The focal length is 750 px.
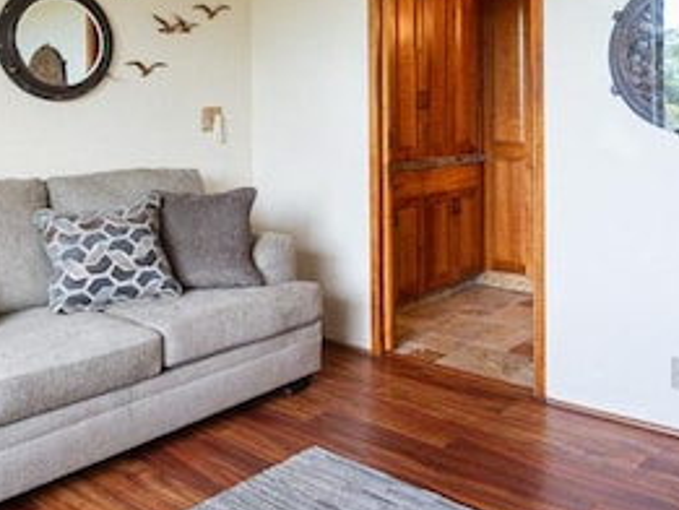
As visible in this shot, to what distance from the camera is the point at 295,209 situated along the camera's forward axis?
4.15 metres

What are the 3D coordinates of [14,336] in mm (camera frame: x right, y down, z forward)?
(-1081, 255, 2681)

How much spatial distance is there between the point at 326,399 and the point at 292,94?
165cm

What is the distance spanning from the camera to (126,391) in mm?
2759

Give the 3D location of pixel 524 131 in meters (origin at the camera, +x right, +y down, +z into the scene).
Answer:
(1.30, -0.87, 5.06)

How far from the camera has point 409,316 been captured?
15.2 feet

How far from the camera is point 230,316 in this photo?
3032mm

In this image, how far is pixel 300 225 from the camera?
414 cm

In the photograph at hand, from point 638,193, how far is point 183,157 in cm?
231

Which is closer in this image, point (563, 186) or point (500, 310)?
point (563, 186)

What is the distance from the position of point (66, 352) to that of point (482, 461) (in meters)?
1.47

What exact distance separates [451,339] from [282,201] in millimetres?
1198

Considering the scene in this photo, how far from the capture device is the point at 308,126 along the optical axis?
4006mm

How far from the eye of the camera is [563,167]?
3025mm

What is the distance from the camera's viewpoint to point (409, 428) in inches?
121

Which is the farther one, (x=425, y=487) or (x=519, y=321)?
(x=519, y=321)

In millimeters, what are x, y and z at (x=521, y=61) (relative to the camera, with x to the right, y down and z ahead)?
(1277, -1354, 4980)

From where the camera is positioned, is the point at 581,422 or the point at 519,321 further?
the point at 519,321

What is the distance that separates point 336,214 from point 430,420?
127cm

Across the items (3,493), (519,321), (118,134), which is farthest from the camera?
(519,321)

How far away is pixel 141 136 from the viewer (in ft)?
12.4

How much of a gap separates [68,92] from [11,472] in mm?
1712

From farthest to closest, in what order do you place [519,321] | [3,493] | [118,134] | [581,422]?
[519,321] > [118,134] > [581,422] > [3,493]
